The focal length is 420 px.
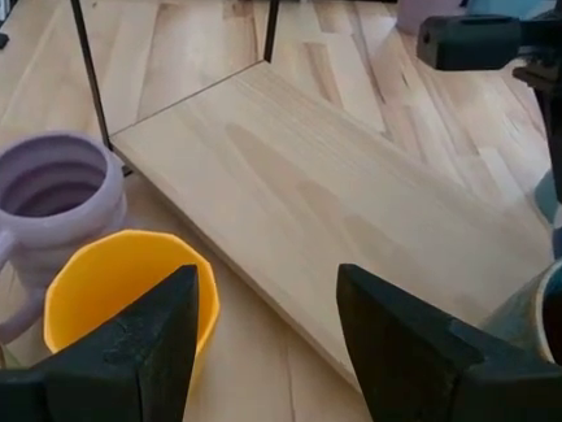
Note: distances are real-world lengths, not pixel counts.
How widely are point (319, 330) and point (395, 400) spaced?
0.205 metres

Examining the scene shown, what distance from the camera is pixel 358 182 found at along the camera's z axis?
0.365m

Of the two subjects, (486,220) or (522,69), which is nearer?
(522,69)

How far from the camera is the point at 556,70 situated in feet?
0.713

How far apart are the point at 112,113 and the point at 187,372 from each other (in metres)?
0.409

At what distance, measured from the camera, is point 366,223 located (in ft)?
1.112

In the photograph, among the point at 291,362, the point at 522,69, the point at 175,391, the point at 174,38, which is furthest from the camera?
the point at 174,38

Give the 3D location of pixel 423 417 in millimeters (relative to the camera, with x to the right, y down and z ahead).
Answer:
(23, 33, 71)

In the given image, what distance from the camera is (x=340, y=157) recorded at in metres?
0.381

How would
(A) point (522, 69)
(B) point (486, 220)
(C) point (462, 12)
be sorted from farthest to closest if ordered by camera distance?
1. (C) point (462, 12)
2. (B) point (486, 220)
3. (A) point (522, 69)

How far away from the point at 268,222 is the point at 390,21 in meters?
0.473

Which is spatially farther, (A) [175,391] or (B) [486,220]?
(B) [486,220]

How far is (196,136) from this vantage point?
37.1 cm

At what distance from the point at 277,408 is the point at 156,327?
0.796ft

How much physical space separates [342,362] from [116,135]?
26.0 centimetres

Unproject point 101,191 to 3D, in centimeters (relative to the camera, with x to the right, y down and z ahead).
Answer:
(-10.7, -1.2, 24.0)

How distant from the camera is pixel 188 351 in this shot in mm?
88

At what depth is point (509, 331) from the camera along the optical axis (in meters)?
0.182

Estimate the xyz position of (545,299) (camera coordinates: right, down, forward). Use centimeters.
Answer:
(12.4, 4.2, 21.2)

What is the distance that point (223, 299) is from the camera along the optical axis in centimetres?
32.3

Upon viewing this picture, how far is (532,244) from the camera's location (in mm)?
350

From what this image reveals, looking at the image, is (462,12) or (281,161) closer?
(281,161)

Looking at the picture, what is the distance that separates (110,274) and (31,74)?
0.346m
